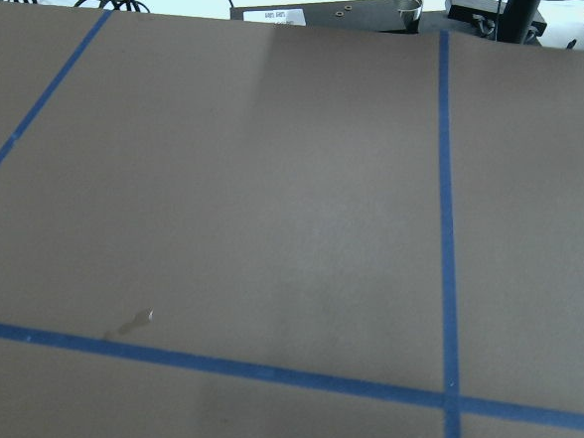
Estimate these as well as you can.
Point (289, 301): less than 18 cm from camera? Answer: No.
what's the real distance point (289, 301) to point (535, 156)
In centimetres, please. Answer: 26.7 cm.
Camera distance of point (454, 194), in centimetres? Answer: 39.2 cm.
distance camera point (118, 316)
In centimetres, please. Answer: 32.9 cm.
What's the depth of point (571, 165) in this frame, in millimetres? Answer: 411 mm.
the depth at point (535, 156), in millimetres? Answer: 418 mm.
